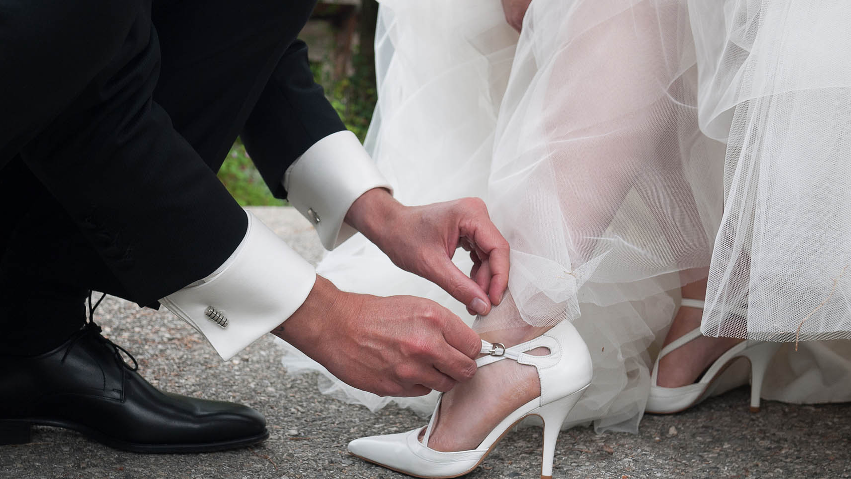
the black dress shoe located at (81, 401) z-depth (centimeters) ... 98.1
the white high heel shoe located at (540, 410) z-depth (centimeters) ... 94.0
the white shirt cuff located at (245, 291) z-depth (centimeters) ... 84.1
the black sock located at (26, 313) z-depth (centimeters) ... 95.7
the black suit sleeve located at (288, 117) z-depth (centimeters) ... 105.5
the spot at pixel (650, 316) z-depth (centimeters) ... 108.8
